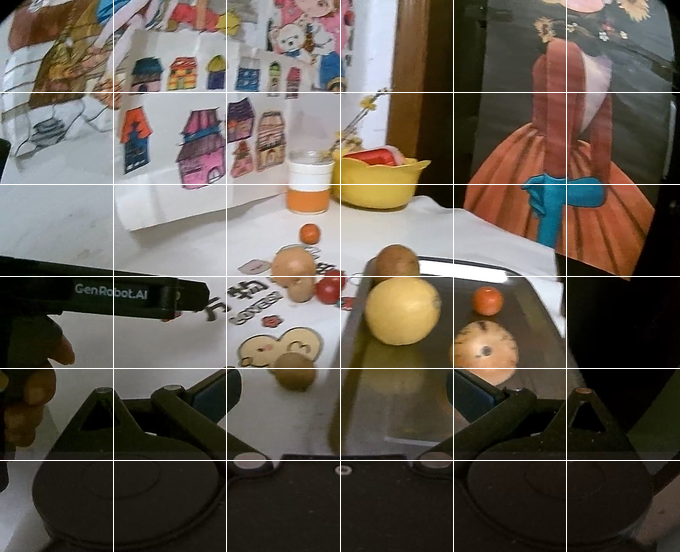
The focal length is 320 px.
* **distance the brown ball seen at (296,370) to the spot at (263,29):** 50 centimeters
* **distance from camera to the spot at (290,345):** 26 centimeters
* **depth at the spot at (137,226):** 32 centimeters
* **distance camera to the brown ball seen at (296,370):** 21 centimeters
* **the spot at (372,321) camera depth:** 26 centimeters
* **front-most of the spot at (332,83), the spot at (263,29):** the spot at (263,29)
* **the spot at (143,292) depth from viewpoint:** 13 centimeters
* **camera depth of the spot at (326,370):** 24 centimeters
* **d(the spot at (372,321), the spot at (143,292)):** 17 centimeters
